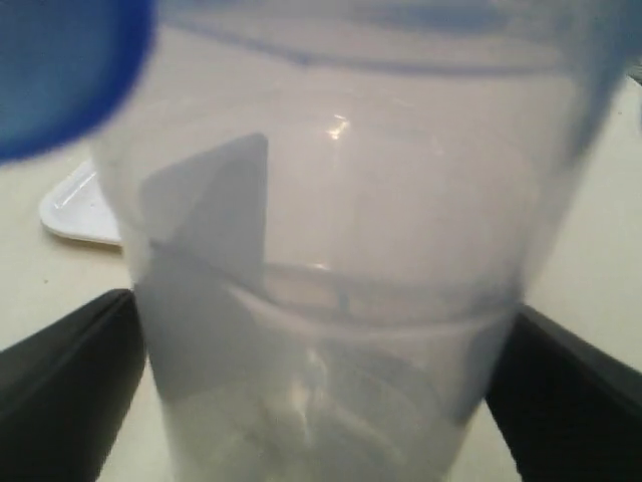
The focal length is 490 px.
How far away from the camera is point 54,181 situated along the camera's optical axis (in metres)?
0.316

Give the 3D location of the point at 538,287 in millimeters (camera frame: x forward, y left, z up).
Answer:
(252, -111, -35)

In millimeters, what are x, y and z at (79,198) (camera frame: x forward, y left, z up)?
(294, 142, 12)

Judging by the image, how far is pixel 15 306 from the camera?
227 mm

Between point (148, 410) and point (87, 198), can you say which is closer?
point (148, 410)

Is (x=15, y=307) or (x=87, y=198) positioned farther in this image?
(x=87, y=198)

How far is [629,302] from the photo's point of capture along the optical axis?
9.66 inches

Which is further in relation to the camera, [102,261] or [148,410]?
[102,261]

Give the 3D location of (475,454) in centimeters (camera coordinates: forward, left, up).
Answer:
(17.3, -5.5, -8.2)

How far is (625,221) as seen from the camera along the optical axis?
307mm

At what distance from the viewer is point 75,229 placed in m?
0.267

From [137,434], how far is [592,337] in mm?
194

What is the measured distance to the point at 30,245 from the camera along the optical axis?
0.263 metres

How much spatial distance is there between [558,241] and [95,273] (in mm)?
252

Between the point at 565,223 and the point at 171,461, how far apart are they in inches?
9.93

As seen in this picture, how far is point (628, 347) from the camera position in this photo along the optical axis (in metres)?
0.220

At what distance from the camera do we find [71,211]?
0.284 meters

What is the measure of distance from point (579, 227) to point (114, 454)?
0.271 meters

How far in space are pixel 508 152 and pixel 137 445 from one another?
251 millimetres

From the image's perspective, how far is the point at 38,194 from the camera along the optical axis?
0.998 ft
